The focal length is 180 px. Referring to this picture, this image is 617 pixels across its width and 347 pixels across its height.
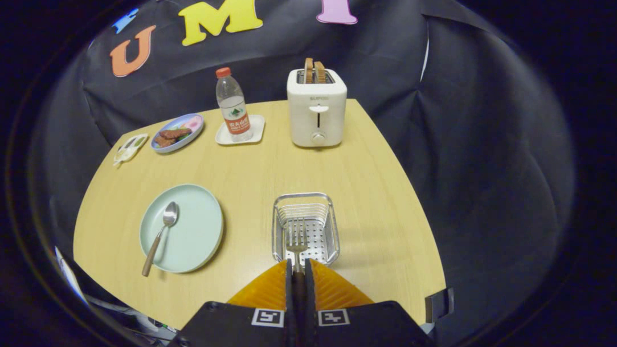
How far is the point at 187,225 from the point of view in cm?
29.1

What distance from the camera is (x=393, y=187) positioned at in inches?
14.59

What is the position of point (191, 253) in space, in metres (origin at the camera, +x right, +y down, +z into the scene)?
(-0.211, 0.163, 0.251)

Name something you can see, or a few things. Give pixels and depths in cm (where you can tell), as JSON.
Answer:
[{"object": "pale green round plate", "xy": [199, 229], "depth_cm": 28.8}, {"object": "silver wire cutlery holder", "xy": [305, 200]}, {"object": "wooden-handled metal spoon", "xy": [160, 236], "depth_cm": 25.0}]

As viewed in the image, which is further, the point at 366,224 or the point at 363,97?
the point at 363,97

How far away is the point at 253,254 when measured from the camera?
268 millimetres

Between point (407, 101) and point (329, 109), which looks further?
point (407, 101)

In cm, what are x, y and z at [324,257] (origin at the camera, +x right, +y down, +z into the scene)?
(2.6, 15.2, 26.1)

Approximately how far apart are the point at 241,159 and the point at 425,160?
77.2cm

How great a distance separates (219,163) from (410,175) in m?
0.869

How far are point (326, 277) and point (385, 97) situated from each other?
0.881 m

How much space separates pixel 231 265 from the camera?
24.8 centimetres

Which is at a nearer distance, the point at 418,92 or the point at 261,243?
the point at 261,243

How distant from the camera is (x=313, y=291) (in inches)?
3.38

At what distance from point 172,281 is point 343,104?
1.729 feet

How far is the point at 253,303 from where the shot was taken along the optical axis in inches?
2.71

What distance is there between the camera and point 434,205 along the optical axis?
0.684 m

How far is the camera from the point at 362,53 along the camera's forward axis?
22.97 inches
